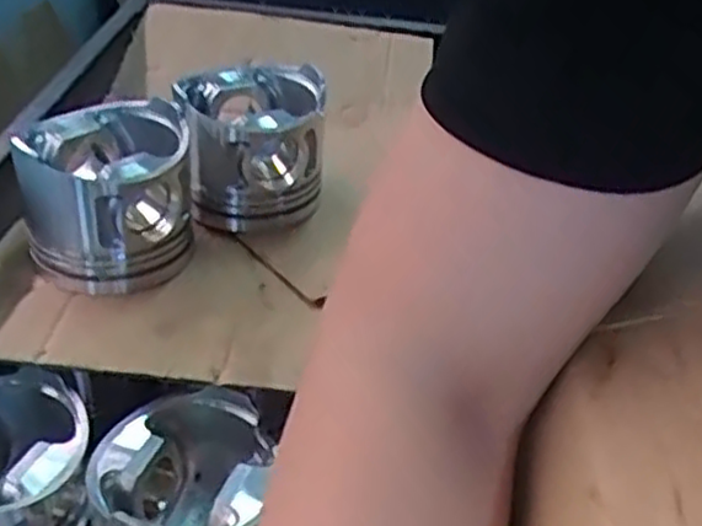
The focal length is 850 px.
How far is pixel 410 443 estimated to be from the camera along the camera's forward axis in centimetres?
24.4

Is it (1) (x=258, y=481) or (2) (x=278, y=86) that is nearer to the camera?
(1) (x=258, y=481)

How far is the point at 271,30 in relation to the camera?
89.7cm

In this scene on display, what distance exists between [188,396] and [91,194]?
5.66 inches

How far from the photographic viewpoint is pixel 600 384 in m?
0.261

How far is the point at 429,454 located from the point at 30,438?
340 millimetres

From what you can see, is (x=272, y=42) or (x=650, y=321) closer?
(x=650, y=321)

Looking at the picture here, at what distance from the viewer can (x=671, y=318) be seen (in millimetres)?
274

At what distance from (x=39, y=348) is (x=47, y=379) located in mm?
22

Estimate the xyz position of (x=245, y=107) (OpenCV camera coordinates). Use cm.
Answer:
(-8.8, -12.9, 70.7)

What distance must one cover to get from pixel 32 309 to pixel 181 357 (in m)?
0.109

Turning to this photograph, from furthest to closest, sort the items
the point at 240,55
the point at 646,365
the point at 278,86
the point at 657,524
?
1. the point at 240,55
2. the point at 278,86
3. the point at 646,365
4. the point at 657,524

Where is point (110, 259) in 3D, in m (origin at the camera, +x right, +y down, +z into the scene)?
(-0.163, -0.002, 0.577)

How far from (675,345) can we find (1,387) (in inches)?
16.82

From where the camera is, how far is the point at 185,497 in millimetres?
544

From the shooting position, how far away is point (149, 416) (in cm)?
53.4

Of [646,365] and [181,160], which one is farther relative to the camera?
[181,160]

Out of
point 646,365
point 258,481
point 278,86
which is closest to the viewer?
point 646,365

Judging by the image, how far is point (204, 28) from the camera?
35.40 inches

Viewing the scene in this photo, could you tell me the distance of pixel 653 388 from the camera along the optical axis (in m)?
0.255

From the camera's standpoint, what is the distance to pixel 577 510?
9.39 inches

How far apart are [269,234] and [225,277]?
0.059 m

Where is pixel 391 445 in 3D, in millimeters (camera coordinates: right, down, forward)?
(12, 52, 244)
